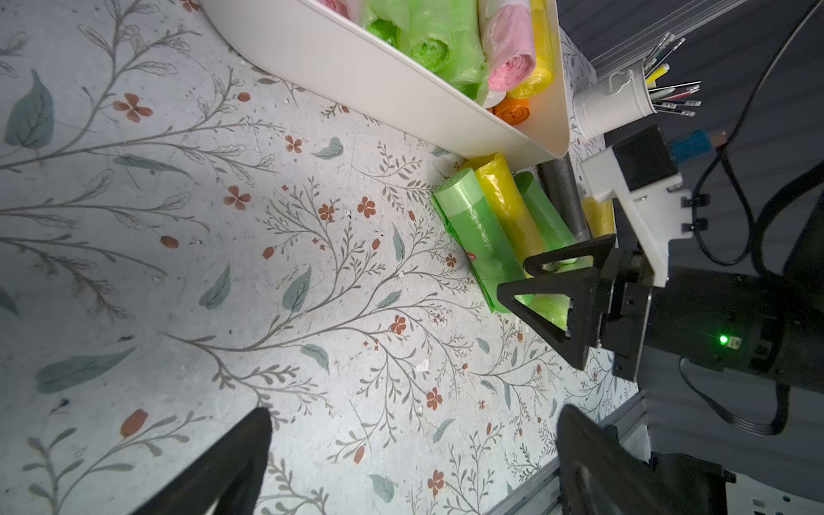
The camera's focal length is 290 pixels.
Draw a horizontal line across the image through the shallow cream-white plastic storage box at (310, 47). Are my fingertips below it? Yes.
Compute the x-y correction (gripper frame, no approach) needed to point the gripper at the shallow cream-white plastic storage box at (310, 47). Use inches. 2.3 inches left, 4.5 inches up.
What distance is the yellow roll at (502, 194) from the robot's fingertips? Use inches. About 9.5 inches.
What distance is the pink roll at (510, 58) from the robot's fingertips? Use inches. About 12.4 inches.
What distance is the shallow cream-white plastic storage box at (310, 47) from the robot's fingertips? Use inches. About 7.6 inches.
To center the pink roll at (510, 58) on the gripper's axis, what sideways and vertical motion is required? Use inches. 3.9 inches right, 4.9 inches up.
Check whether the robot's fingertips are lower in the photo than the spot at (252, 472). No.
